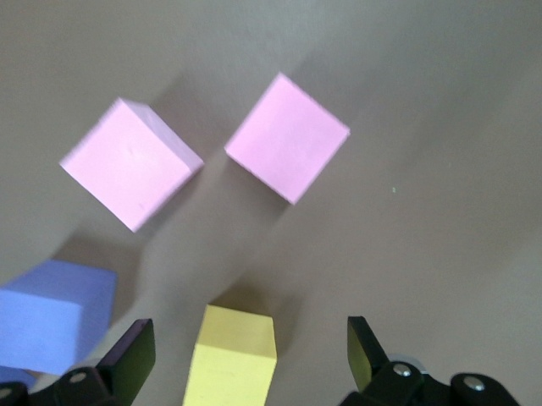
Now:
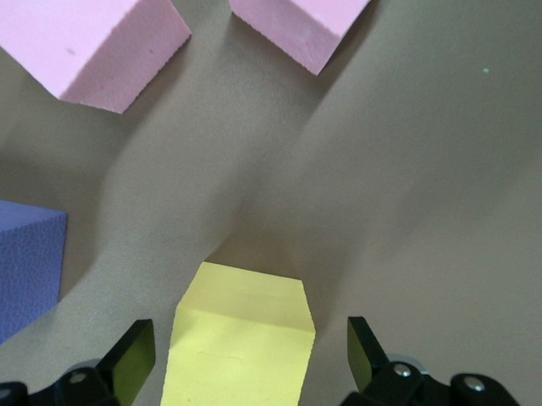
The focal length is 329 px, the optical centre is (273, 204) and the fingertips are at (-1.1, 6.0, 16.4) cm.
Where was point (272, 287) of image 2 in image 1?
[252, 325]
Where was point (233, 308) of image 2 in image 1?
[229, 343]
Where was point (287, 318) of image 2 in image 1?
[260, 349]
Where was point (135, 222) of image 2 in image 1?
[162, 279]
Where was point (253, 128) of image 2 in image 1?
[243, 222]
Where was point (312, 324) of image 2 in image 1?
[275, 353]
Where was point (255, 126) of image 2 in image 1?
[244, 220]
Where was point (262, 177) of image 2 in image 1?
[248, 251]
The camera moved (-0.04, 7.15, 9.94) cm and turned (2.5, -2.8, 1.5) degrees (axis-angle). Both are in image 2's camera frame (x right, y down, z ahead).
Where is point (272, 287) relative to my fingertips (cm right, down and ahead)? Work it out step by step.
Same point in image 1: (252, 325)
Lens distortion: small
With the camera's turn undone = (252, 325) rotated by (-2.5, 2.8, -1.5) degrees = (271, 342)
Disparity in y = 342 - 287 = 55 px
Pixels from centre = 342 - 204 = 138 px
Depth = (focal length · move down - pixels from centre · move ahead) / disparity = (329 · 7.15 - 138 · 9.94) / 55 = (2352.35 - 1371.72) / 55 = 980.63 / 55 = 17.8 cm
Right of the camera = (x - centre x) · depth / focal length = (272 - 273) · 17.8 / 329 = -0.1 cm
Down from the camera = (y - centre y) · depth / focal length = (287 - 204) · 17.8 / 329 = 4.5 cm
Offset = (right, down, depth) - fingertips = (-0.1, 4.5, 17.8) - (-1.1, 6.0, 16.4) = (1.0, -1.5, 1.4) cm
Is that point where the fingertips would close? no
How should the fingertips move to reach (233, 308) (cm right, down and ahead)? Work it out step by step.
Same point in image 1: (229, 343)
Lens distortion: small
With the camera's turn undone = (229, 343) rotated by (-2.5, 2.8, -1.5) degrees = (248, 360)
Disparity in y = 360 - 308 = 52 px
Pixels from centre = 360 - 204 = 156 px
Depth = (focal length · move down - pixels from centre · move ahead) / disparity = (329 · 7.15 - 156 · 9.94) / 52 = (2352.35 - 1550.64) / 52 = 801.71 / 52 = 15.4 cm
Right of the camera = (x - centre x) · depth / focal length = (233 - 273) · 15.4 / 329 = -1.9 cm
Down from the camera = (y - centre y) · depth / focal length = (308 - 204) · 15.4 / 329 = 4.9 cm
Offset = (right, down, depth) - fingertips = (-1.9, 4.9, 15.4) - (-1.1, 6.0, 16.4) = (-0.8, -1.1, -1.0) cm
Is that point where the fingertips would close? maybe
